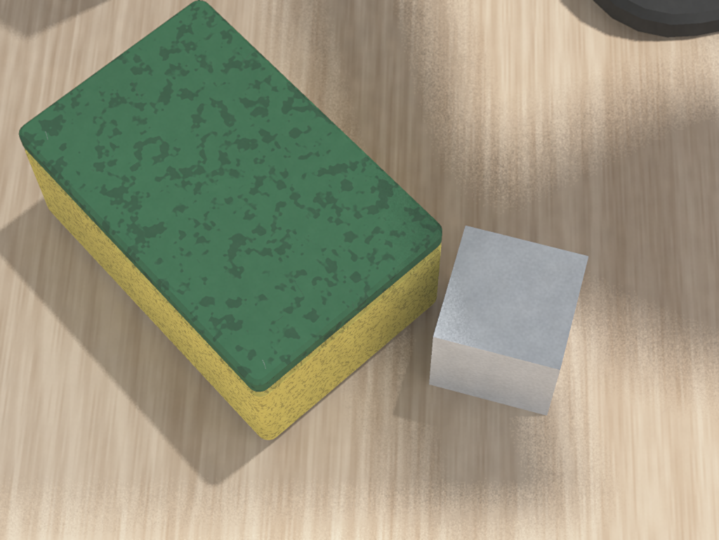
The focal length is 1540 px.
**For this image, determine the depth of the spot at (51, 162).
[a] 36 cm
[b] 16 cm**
a

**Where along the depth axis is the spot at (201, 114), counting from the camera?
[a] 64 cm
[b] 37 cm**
b

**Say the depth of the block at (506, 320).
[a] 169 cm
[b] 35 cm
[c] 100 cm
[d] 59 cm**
b

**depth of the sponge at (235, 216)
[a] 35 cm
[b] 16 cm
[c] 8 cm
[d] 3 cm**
a

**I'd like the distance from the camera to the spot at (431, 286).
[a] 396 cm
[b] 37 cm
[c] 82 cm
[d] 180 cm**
b

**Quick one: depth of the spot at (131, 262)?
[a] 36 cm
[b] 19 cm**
a

